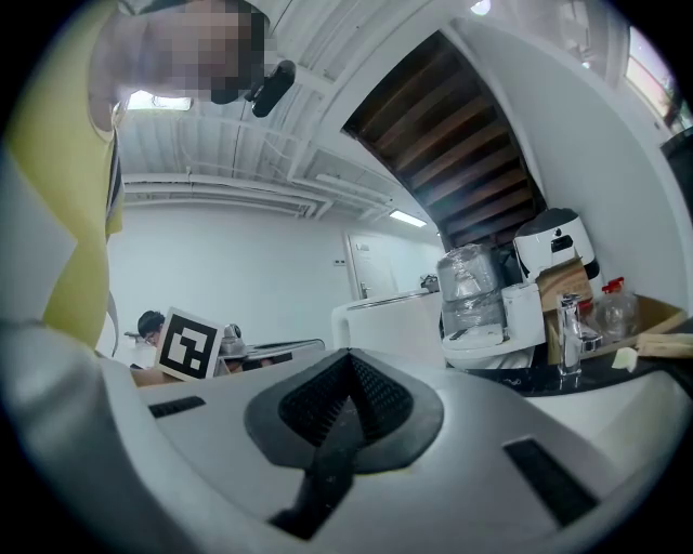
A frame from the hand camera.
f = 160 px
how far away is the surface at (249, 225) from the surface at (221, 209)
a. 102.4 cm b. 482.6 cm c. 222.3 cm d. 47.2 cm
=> d. 47.2 cm
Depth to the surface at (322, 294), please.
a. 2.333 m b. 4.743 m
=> a. 2.333 m
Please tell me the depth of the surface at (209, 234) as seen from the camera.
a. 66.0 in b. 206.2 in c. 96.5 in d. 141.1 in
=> a. 66.0 in
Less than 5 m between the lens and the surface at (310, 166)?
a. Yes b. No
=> a. Yes
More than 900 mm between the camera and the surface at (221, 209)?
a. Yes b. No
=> a. Yes
